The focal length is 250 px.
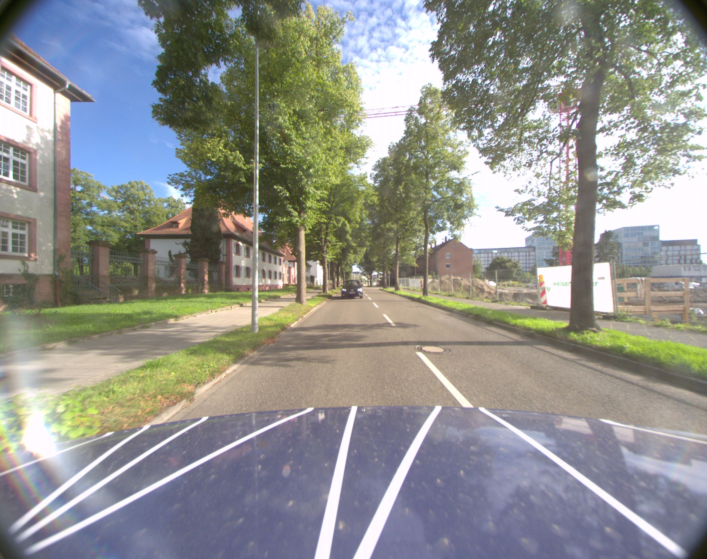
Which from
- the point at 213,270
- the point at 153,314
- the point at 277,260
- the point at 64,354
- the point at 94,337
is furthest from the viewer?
the point at 277,260

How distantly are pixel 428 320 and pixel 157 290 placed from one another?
20293 mm

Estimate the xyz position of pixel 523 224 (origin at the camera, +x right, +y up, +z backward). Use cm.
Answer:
(561, 192, -827)

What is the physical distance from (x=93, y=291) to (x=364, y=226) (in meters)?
28.0

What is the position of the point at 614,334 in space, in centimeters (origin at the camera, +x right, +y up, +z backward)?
(710, -142, -678)

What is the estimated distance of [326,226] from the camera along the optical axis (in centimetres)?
2684

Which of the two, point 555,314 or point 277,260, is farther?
point 277,260

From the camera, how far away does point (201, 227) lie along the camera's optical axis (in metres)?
26.6

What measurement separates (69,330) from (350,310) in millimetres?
10252

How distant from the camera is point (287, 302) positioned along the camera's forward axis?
60.2ft

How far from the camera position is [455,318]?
11.1 m

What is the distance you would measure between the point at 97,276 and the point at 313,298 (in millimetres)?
13498

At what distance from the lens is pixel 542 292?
1137 cm

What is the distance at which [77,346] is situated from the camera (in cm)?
571

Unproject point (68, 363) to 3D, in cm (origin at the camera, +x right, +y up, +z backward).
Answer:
(-553, -156, -480)

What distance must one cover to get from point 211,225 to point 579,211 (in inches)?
1206

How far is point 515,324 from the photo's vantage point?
8308 mm

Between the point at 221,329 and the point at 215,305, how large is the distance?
534cm

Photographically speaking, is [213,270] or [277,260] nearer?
[213,270]

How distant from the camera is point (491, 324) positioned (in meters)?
8.68

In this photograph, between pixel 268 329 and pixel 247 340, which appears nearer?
pixel 247 340

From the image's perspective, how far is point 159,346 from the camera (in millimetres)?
6012

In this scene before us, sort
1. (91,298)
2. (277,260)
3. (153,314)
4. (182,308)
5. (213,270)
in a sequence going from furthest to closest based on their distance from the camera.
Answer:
1. (277,260)
2. (213,270)
3. (91,298)
4. (182,308)
5. (153,314)
